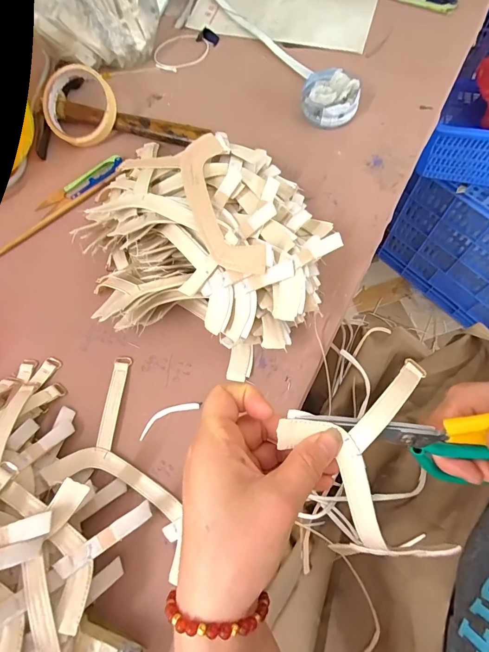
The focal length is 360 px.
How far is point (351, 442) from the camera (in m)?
0.217
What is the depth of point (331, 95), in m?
0.438
